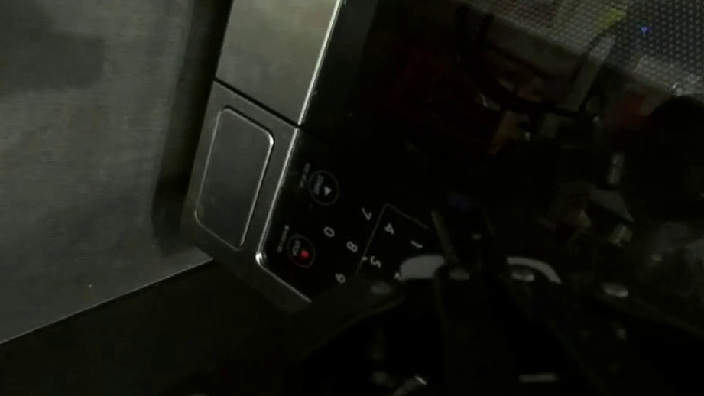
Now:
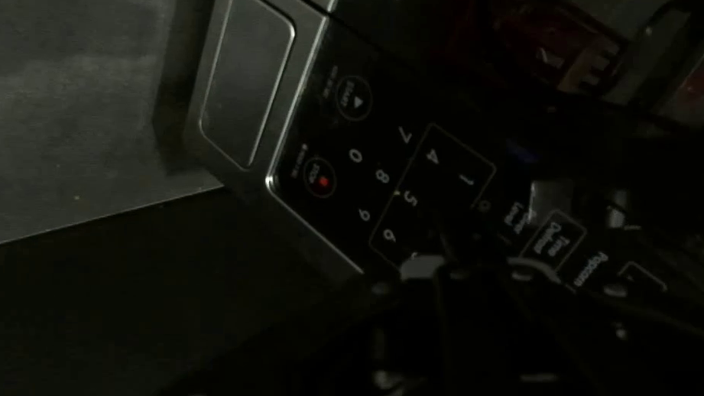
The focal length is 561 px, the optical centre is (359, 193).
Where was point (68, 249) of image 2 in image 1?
[85, 331]
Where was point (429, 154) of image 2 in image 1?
[387, 226]
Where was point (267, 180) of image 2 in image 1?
[257, 256]
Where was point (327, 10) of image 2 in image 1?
[298, 123]
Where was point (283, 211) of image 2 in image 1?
[272, 280]
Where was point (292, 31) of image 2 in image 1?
[270, 139]
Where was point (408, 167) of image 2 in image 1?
[371, 238]
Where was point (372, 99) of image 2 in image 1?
[338, 188]
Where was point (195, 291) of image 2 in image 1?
[197, 357]
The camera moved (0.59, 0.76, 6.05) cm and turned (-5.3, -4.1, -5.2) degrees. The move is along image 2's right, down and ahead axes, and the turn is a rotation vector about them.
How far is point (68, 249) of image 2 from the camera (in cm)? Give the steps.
In image 1: (85, 331)
Lens distortion: small
Corrected for the turn = (85, 331) rotated by (5.3, 4.1, 5.2) degrees = (129, 251)
Shift in x = 129 - 68 = 61 px
Pixels from centre = 129 - 359 = -230 px
Depth = (focal length * move right - pixels from centre * move ahead) / shift = (561 * 0.59 - (-230) * 6.05) / 61 = (330.99 - (-1391.5)) / 61 = 1722.49 / 61 = 28.2 cm
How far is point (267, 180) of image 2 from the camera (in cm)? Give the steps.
In image 1: (257, 256)
Lens distortion: small
Corrected for the turn = (257, 256) rotated by (5.3, 4.1, 5.2) degrees = (296, 196)
Shift in x = 296 - 267 = 29 px
Pixels from centre = 296 - 359 = -63 px
Depth = (focal length * move right - pixels from centre * move ahead) / shift = (561 * 0.59 - (-63) * 6.05) / 29 = (330.99 - (-381.15)) / 29 = 712.14 / 29 = 24.6 cm
